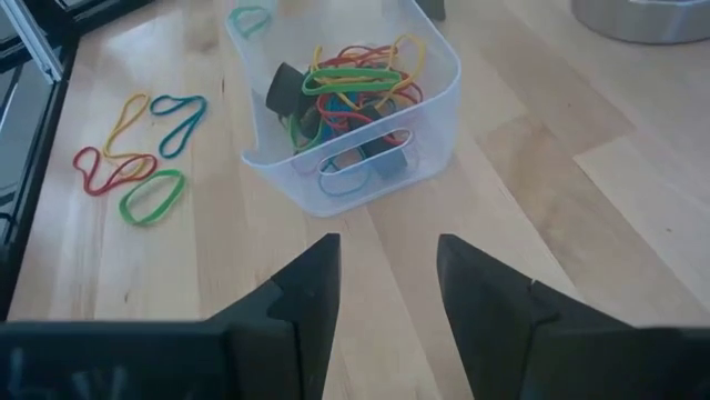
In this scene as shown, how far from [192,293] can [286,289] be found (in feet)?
0.748

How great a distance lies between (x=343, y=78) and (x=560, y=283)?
213 millimetres

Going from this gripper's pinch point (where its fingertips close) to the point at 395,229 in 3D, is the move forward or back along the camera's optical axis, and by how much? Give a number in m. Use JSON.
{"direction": "forward", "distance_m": 0.139}

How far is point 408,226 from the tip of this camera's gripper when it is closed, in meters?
0.141

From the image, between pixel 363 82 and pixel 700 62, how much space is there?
0.781 feet

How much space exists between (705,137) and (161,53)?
56.0 centimetres

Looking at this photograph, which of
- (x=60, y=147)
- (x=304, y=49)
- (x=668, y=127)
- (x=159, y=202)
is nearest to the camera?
(x=668, y=127)

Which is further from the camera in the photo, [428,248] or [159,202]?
[159,202]

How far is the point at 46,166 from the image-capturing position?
1.378ft

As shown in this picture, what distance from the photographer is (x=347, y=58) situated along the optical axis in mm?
343

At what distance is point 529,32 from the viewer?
0.311m

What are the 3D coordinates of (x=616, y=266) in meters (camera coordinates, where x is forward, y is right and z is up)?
(0.198, 0.147, -0.037)

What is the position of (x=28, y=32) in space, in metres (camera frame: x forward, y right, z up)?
(0.503, -0.456, 0.235)

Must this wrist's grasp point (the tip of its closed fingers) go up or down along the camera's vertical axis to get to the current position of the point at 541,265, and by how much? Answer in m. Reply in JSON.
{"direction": "down", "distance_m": 0.020}

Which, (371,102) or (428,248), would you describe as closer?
(428,248)

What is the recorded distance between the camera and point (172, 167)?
349 mm

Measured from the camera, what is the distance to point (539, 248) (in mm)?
215

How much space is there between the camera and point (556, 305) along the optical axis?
6.7 centimetres

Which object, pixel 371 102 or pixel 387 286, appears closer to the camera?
pixel 387 286

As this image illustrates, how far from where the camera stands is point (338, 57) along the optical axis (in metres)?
0.350

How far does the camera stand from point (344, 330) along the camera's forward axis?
0.222 meters

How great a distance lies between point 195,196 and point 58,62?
1.341ft

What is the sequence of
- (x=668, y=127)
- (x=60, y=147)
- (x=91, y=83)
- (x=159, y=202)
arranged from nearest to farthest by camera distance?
(x=668, y=127), (x=159, y=202), (x=60, y=147), (x=91, y=83)

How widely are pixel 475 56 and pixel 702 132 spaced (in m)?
0.166

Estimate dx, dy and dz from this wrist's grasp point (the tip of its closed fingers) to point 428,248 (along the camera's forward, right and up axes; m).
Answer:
(0.126, 0.039, -0.013)

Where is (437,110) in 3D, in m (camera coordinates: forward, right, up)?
(0.205, 0.048, 0.051)

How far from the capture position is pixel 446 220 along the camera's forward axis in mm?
241
